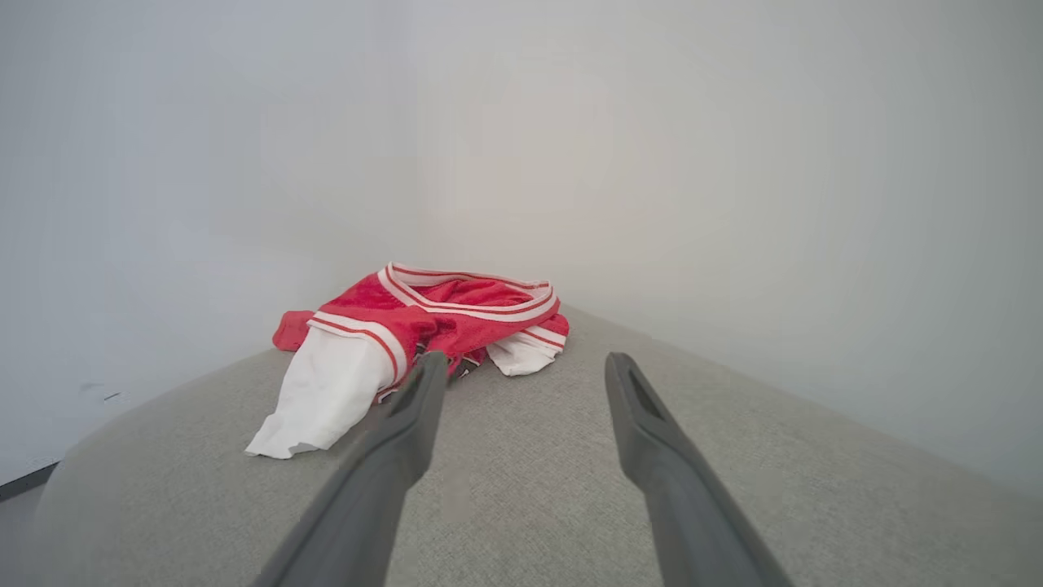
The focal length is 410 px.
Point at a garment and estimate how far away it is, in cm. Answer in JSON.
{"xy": [465, 315], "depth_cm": 34.7}
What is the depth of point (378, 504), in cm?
7.0
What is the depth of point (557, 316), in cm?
40.5
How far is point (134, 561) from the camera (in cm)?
22.7
